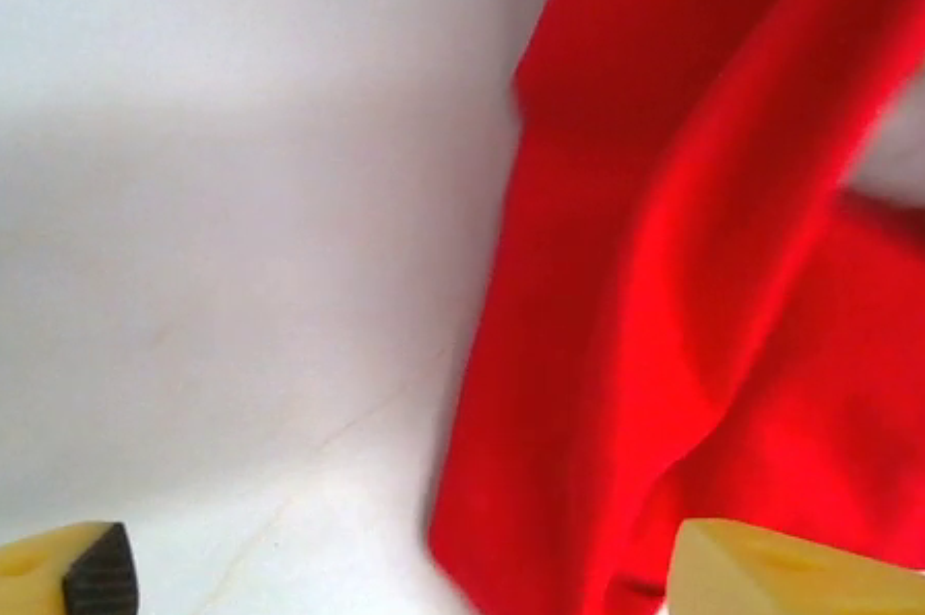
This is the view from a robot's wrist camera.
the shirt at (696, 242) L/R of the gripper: Right
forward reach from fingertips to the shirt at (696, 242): 77 millimetres
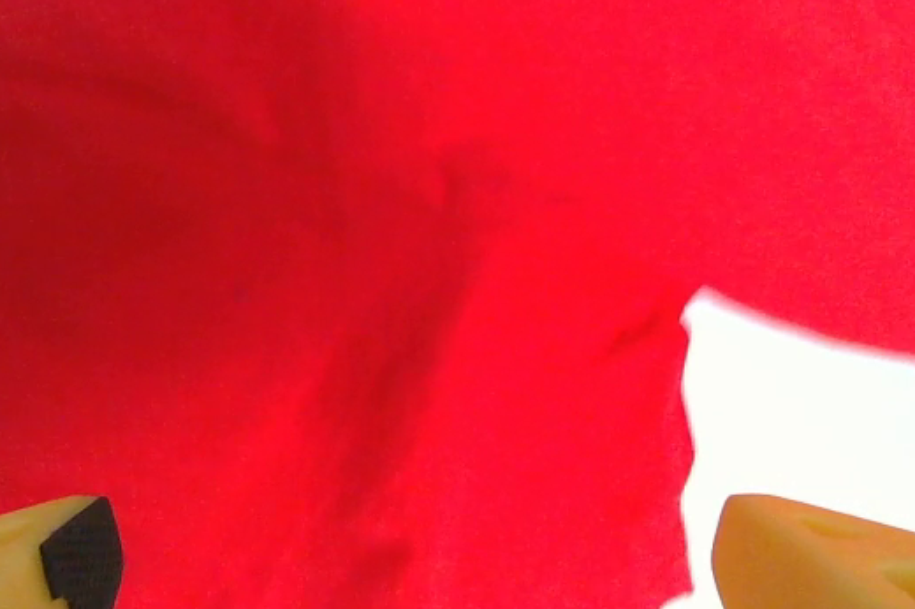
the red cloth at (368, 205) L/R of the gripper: Left
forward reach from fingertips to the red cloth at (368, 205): 80 millimetres
